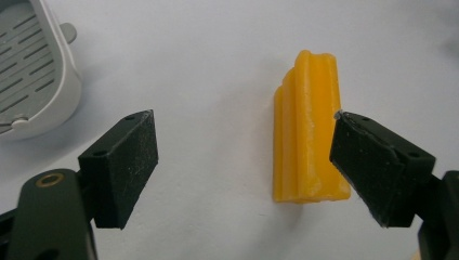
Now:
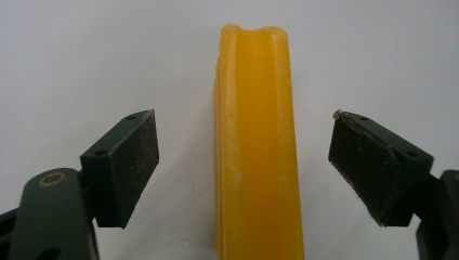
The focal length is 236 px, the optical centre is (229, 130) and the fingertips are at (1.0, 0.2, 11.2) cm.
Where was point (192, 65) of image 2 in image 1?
[260, 82]
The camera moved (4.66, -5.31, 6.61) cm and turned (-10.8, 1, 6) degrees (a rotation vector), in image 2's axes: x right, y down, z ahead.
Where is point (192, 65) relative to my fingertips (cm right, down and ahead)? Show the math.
Same point in image 1: (260, 82)
Lens distortion: small
Without the rotation = (260, 82) rotated by (10.8, -1, -6) degrees = (250, 30)
Shift in x = 250 - 192 = 58 px
Pixels from centre = 250 - 229 = 21 px
Depth = (focal length * move right - pixels from centre * move ahead) / shift = (236 * 4.66 - 21 * 6.61) / 58 = (1099.76 - 138.81) / 58 = 960.95 / 58 = 16.6 cm
Right of the camera = (x - centre x) * depth / focal length = (192 - 229) * 16.6 / 236 = -2.6 cm
Down from the camera = (y - centre y) * depth / focal length = (65 - 130) * 16.6 / 236 = -4.6 cm
Offset = (right, down, depth) - fingertips = (-2.6, -4.6, 16.6) - (1.0, 0.2, 11.2) = (-3.6, -4.8, 5.4) cm
Would the fingertips close on that exact spot? no
